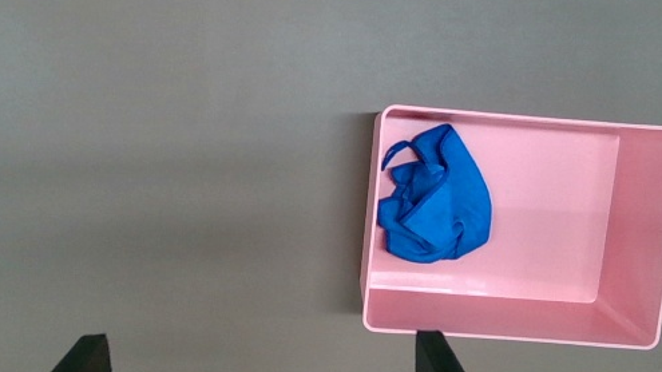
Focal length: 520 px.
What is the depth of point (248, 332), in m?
0.656
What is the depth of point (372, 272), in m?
0.647
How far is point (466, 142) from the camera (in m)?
0.627
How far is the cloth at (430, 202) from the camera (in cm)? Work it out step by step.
Physical size ≈ 15.1 cm
Opposite edges: (406, 140), (453, 258)
Apparent size = sqrt((453 - 406)^2 + (258 - 140)^2) = 127 px
Depth = focal length * physical size / apparent size = 520 * 15.1 / 127 = 61.8 cm
